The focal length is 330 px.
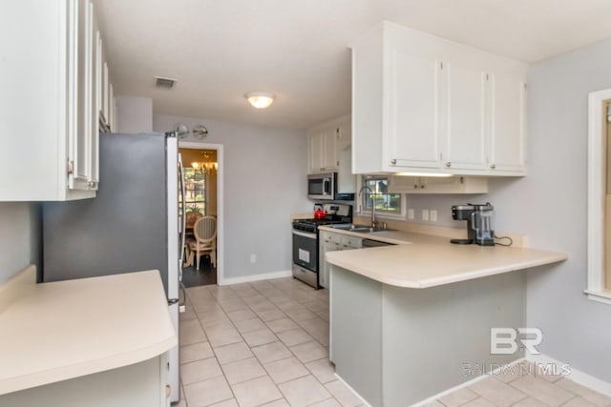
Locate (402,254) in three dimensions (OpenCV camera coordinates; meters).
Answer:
(0.67, 0.35, 2.32)

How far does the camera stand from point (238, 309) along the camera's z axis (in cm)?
374

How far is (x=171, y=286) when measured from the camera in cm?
202

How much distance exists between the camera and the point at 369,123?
2098 millimetres

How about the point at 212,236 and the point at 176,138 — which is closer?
the point at 176,138

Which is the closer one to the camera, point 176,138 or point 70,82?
point 70,82

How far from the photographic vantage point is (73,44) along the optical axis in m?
1.12

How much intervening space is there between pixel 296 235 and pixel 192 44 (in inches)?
126

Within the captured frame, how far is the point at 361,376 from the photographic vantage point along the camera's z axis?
2.09 m

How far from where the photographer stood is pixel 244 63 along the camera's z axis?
2.55m

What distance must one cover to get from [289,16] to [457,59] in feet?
3.81

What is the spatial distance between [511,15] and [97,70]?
2.29 meters

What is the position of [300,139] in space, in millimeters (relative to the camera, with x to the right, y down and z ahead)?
(-83, -1007, 5254)

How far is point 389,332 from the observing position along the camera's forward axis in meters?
1.90

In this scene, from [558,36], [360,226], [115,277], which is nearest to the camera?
[115,277]

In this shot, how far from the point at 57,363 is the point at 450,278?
167cm

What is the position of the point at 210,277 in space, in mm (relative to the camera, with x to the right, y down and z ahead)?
(-1460, 1144, 5129)

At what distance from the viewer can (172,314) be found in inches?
80.7

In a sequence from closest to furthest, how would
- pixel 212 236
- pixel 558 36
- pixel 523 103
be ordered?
1. pixel 558 36
2. pixel 523 103
3. pixel 212 236

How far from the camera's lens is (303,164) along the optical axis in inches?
208

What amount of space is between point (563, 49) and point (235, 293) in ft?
13.3

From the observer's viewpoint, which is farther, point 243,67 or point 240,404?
point 243,67

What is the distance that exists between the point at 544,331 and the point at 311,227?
2.72 m
